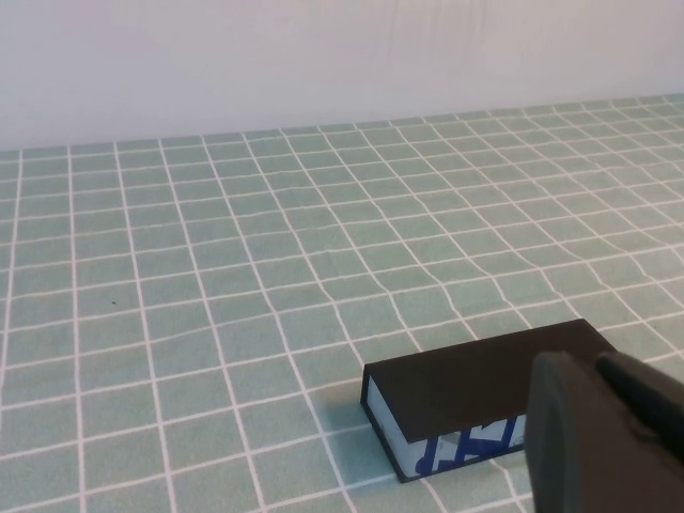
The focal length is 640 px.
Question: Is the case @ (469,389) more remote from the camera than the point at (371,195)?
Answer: No

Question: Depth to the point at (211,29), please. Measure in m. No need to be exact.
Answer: 0.70 m

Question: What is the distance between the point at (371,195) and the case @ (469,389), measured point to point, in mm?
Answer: 311 mm

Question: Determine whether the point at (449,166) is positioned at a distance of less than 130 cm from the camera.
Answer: Yes

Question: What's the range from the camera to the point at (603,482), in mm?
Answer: 69 mm

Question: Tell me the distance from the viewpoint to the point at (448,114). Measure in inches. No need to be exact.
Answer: 33 in

